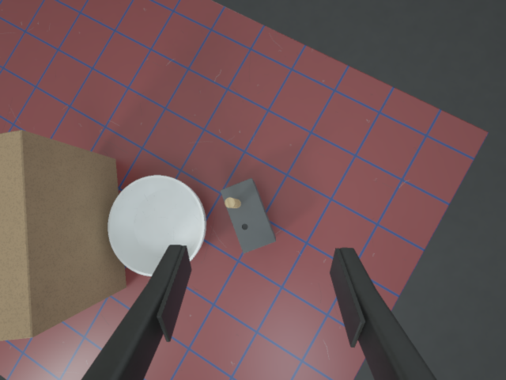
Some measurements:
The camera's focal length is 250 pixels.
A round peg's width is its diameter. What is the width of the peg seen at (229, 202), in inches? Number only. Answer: 0.4
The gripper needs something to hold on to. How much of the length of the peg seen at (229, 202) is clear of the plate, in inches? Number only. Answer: 1.5
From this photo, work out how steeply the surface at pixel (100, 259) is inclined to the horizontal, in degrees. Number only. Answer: 90
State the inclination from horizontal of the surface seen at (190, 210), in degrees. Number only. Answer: 0
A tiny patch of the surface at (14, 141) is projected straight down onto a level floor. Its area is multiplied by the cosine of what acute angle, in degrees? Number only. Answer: 0
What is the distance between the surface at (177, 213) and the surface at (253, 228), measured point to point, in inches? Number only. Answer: 4.0
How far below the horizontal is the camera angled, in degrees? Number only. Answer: 83
